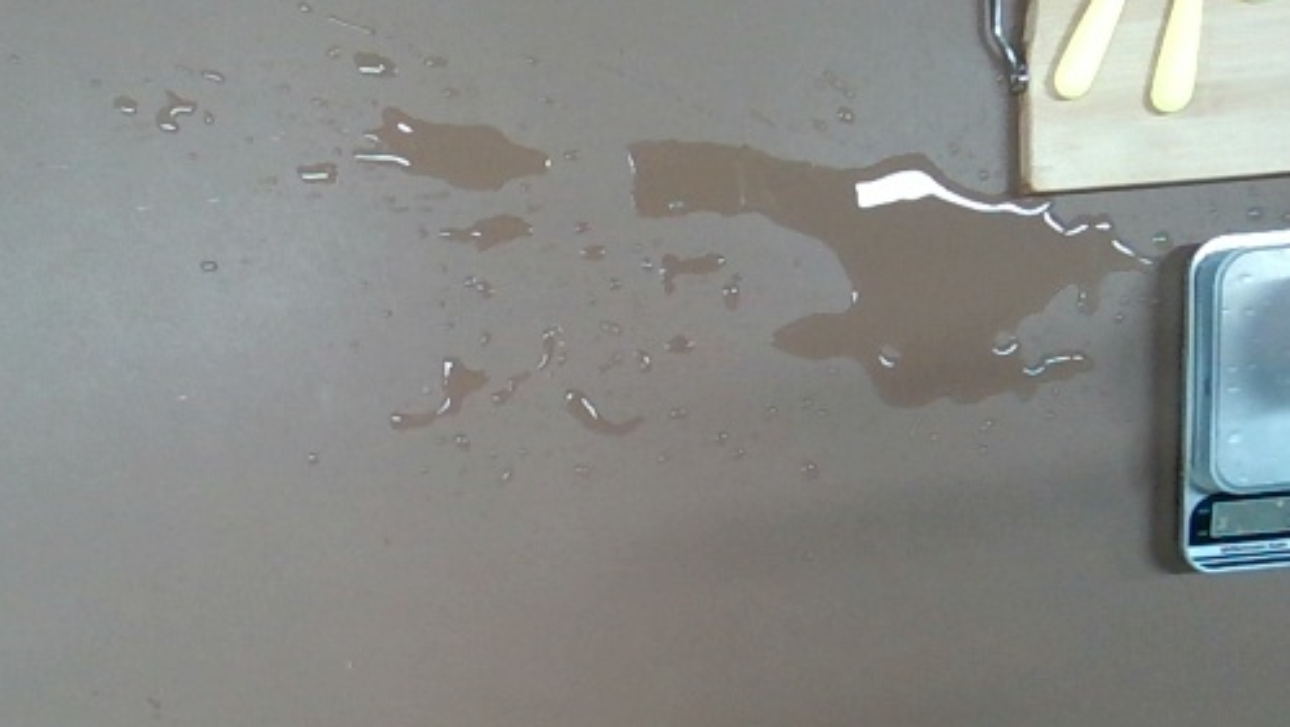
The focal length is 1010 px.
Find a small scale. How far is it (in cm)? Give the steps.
Location: (1270, 410)
Endpoints: (1269, 234), (1269, 565)
Size in the image = 565 − 234 = 331 px
Physical size ≈ 20.1 cm
Depth = focal length × physical size / size in the image = 1010 × 20.1 / 331 = 61.3 cm
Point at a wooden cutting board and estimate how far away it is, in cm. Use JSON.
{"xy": [1275, 99], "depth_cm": 57.1}
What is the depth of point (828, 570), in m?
0.632
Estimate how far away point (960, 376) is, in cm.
61.2
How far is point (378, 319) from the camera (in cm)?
60.0
